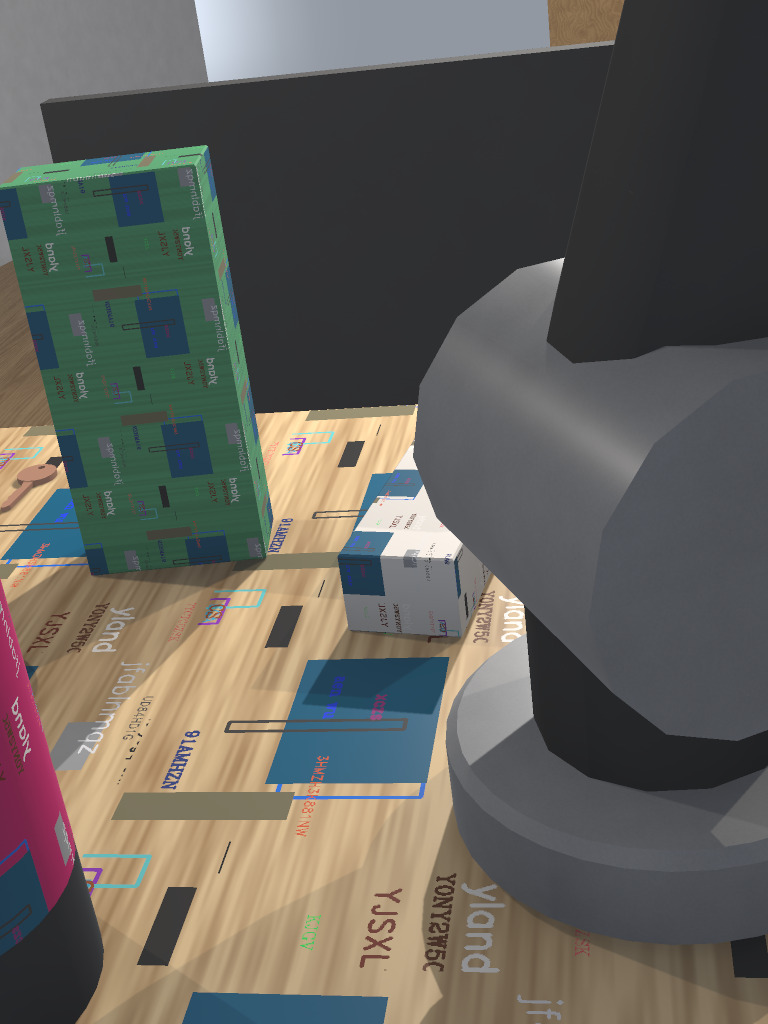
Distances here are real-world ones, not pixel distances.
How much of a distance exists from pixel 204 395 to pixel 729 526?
1.026 ft

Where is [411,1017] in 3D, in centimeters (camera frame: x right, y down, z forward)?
(0.8, 14.1, 37.4)

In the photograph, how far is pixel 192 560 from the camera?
0.630 meters

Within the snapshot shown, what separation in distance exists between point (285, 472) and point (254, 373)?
0.353 meters

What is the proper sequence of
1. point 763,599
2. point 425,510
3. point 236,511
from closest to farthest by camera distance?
point 763,599 < point 425,510 < point 236,511

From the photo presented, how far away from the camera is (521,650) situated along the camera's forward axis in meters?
0.470

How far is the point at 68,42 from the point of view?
460.7cm

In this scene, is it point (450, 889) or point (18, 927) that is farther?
point (450, 889)

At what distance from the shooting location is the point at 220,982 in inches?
15.52

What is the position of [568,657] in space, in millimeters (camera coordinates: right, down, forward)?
(54, 42, 390)

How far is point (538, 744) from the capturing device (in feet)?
1.380

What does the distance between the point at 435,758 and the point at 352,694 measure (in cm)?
5.5

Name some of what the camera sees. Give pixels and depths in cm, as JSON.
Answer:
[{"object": "box", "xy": [141, 357], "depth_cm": 58.5}]

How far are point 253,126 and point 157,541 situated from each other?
446 millimetres

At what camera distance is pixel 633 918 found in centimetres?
38.0

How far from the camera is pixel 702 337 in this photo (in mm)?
338

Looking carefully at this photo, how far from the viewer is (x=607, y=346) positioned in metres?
0.351
